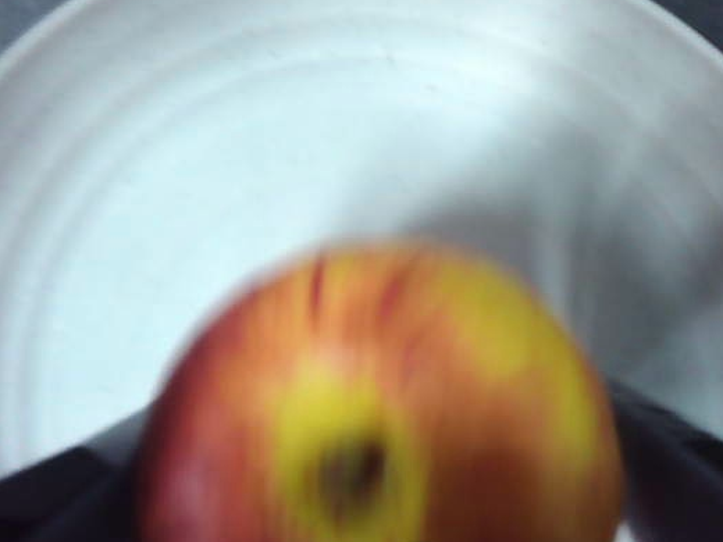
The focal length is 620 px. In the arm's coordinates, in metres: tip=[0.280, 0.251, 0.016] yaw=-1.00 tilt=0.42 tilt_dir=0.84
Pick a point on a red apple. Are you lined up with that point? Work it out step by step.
Red apple: at (377, 438)
Going straight down, the gripper lands at: (408, 390)
Gap right in the picture ~ 0.002 m
Gap up in the picture ~ 0.003 m
Picture right, in the arm's axes = (cos(yaw), sin(yaw)) = (cos(-1.00), sin(-1.00)) = (0.540, -0.841)
Picture up, in the arm's axes = (-sin(yaw), cos(yaw)) = (0.841, 0.540)
Move = gap right * picture right + gap up * picture up = 0.002 * (0.540, -0.841) + 0.003 * (0.841, 0.540) = (0.004, 0.000) m
New position = tip + move = (0.280, 0.251) + (0.004, 0.000) = (0.284, 0.251) m
Length of the move = sqrt(0.004**2 + 0.000**2) = 0.004 m
Lined up (within 0.02 m)? 0.004 < 0.02, so yes
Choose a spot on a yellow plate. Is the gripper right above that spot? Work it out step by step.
Yellow plate: at (231, 146)
Going straight down, the gripper lands at: (408, 390)
Gap right in the picture ~ -0.039 m
Gap up in the picture ~ 0.051 m
Picture right, in the arm's axes = (cos(yaw), sin(yaw)) = (cos(-1.00), sin(-1.00)) = (0.540, -0.841)
Picture up, in the arm's axes = (-sin(yaw), cos(yaw)) = (0.841, 0.540)
Move = gap right * picture right + gap up * picture up = -0.039 * (0.540, -0.841) + 0.051 * (0.841, 0.540) = (0.022, 0.060) m
New position = tip + move = (0.280, 0.251) + (0.022, 0.060) = (0.302, 0.311) m
Length of the move = sqrt(0.022**2 + 0.060**2) = 0.064 m
Lined up (within 0.02 m)? 0.064 >= 0.02, so no
